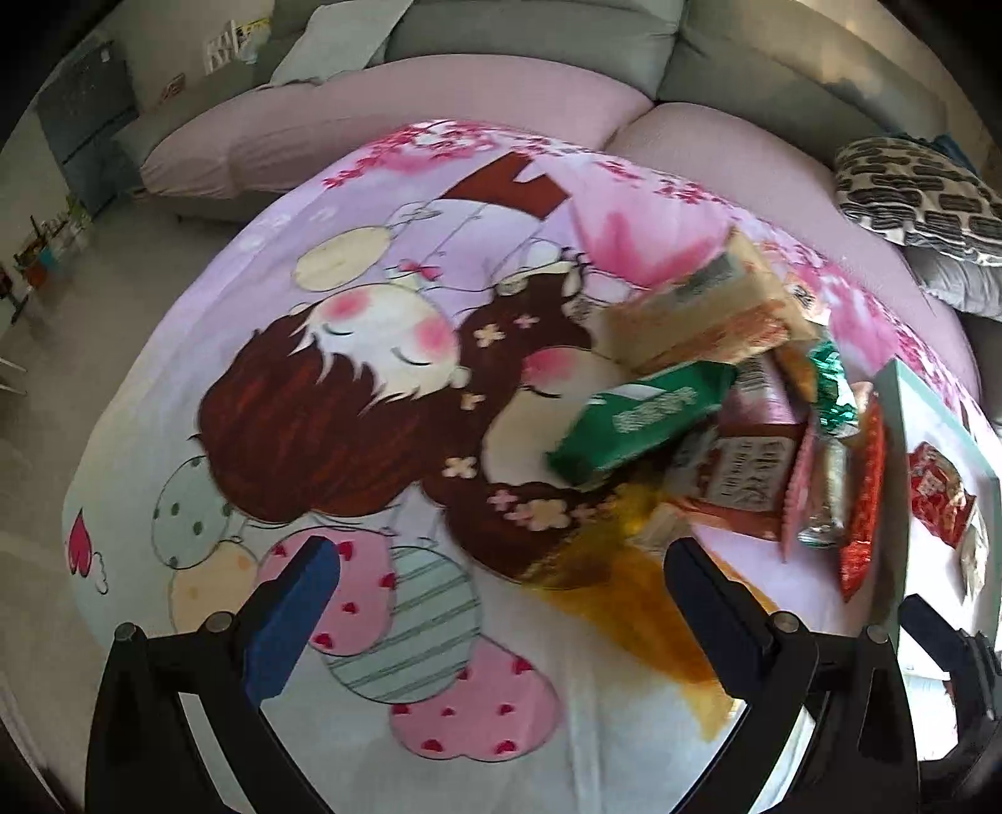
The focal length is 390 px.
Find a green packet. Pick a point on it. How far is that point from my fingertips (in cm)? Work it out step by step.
Where the fingertips would meet: pixel (498, 531), depth ≈ 13.1 cm
Green packet: pixel (634, 416), depth ≈ 14.3 cm
Ahead = object depth − fingertip depth = 14.3 − 13.1 = 1.2 cm
Right of the fingertips ≈ 5.3 cm
Down from the fingertips ≈ -4.1 cm
Straight-line distance = √(ahead² + right² + down²) = √(1.2² + 5.3² + (-4.1)²) = 6.8 cm
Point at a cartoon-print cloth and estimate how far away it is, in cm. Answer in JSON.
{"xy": [370, 374], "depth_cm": 18.8}
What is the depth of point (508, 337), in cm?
20.3
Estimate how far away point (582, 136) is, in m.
0.40
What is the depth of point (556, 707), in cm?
12.7
